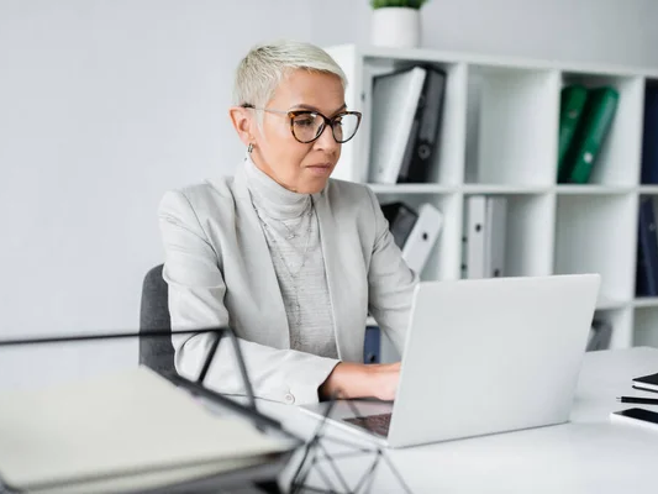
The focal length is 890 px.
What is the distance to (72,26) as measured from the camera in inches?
96.3

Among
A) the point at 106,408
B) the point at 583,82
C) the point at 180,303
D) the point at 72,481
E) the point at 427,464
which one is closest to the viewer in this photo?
the point at 72,481

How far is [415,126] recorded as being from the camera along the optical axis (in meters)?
2.67

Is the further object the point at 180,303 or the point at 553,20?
the point at 553,20

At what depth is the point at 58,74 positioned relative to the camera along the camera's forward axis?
2.44m

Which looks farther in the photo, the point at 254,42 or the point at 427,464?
the point at 254,42

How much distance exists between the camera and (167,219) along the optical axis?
1727 mm

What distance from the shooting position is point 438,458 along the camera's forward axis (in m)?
1.10

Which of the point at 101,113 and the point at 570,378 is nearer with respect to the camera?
the point at 570,378

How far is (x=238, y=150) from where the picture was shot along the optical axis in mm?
2728

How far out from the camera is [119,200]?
2556 millimetres

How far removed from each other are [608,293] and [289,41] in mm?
1858

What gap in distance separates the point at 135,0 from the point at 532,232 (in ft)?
4.81

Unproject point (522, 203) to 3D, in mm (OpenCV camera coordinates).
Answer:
(656, -148, 3007)

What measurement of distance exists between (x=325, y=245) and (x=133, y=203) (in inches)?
37.3

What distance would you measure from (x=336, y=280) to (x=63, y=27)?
3.88 feet

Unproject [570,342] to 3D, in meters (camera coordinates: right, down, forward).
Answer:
(0.34, 0.13, 1.24)

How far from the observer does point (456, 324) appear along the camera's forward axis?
1093 millimetres

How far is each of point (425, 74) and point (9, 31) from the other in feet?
3.88

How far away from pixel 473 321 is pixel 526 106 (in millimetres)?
1971

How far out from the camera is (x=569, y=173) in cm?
308

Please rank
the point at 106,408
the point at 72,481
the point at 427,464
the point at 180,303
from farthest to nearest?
the point at 180,303 → the point at 427,464 → the point at 106,408 → the point at 72,481

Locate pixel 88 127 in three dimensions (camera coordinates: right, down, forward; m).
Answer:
(-0.68, -0.34, 2.49)
